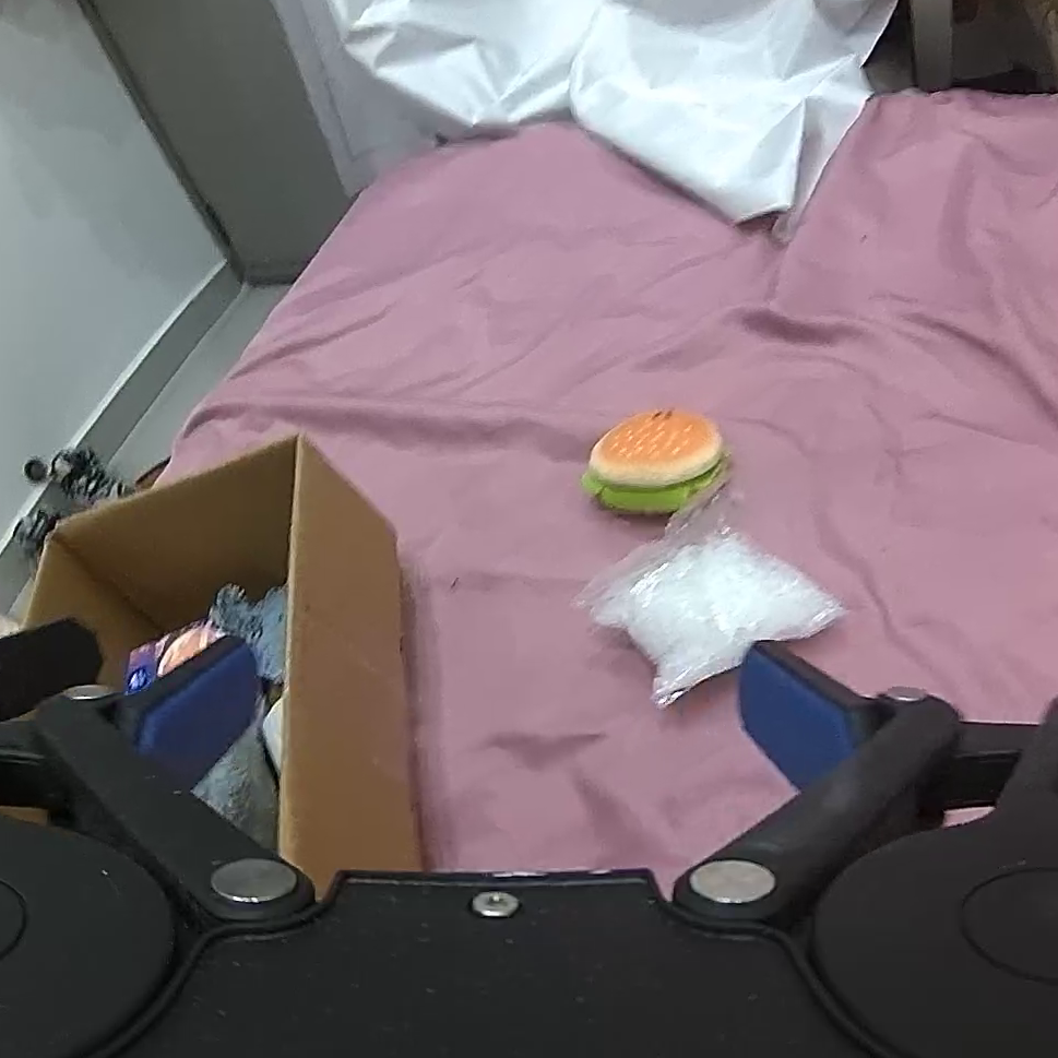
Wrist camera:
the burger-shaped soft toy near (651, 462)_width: 0.059 metres
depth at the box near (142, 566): 0.374 metres
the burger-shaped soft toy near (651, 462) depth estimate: 0.337 metres
